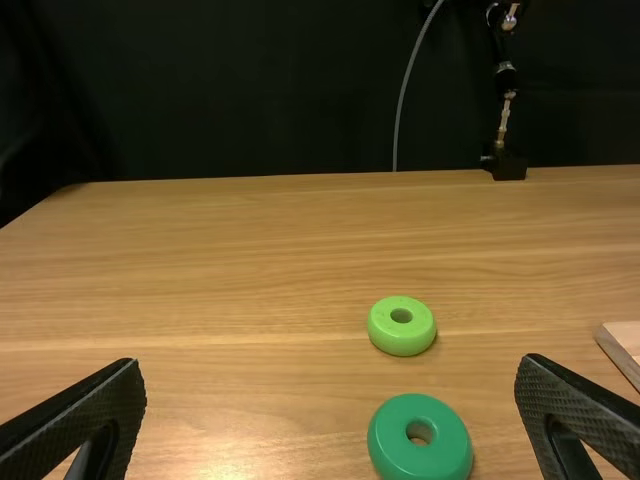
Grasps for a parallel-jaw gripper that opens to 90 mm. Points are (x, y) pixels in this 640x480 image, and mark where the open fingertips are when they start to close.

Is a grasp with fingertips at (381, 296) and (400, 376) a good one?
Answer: Yes

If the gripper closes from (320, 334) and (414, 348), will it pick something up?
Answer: No

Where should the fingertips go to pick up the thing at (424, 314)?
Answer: [[355, 325], [448, 337]]

